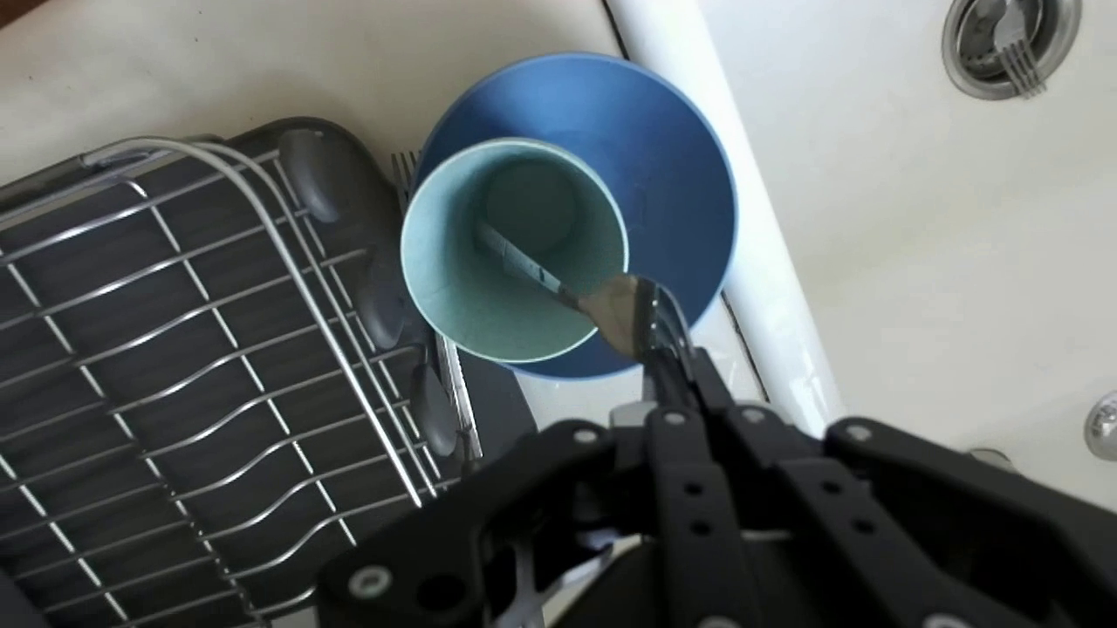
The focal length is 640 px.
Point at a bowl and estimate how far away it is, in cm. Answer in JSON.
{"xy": [685, 174], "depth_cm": 34.6}
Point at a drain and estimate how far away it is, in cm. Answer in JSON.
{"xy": [969, 61], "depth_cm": 54.6}
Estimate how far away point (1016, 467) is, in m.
0.443
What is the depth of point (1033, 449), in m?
0.439
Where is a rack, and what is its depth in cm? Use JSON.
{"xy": [301, 284], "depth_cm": 28.3}
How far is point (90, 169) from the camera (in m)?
0.277
